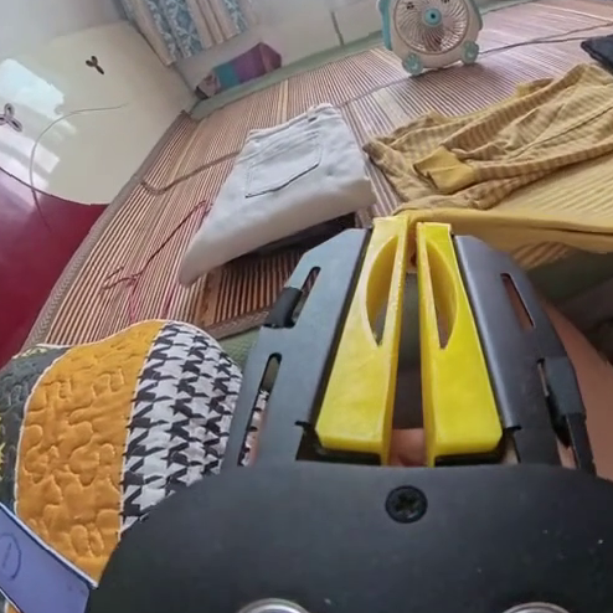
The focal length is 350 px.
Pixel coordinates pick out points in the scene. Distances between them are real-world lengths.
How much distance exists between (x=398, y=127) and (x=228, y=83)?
1377 mm

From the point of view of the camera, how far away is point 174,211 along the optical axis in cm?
84.6

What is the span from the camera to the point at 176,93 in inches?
57.13

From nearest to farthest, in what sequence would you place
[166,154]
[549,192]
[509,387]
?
[509,387] < [549,192] < [166,154]

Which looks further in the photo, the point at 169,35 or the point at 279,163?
the point at 169,35

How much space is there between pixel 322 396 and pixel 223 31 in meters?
1.845

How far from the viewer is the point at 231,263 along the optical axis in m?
0.597

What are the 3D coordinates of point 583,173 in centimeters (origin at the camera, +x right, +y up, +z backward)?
(37.0, 17.3, -34.3)

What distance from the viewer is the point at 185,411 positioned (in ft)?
1.078

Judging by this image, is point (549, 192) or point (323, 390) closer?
point (323, 390)

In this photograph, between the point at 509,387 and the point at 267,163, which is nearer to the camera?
the point at 509,387

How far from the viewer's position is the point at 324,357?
82 mm

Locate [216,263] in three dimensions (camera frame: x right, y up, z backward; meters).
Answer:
(-0.132, 0.058, -0.510)

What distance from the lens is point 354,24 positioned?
1.375m

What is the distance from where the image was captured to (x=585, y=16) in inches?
25.76

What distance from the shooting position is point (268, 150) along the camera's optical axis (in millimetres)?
594

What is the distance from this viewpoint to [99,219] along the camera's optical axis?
2.638 feet

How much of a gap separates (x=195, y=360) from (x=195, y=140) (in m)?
1.111

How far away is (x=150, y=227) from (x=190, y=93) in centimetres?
117.5

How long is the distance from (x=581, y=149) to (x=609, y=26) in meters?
0.840

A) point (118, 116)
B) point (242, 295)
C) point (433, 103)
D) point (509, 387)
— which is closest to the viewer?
point (509, 387)

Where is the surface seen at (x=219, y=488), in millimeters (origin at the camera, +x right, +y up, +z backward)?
(-17, -32, -60)

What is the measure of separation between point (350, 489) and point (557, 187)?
0.477 m
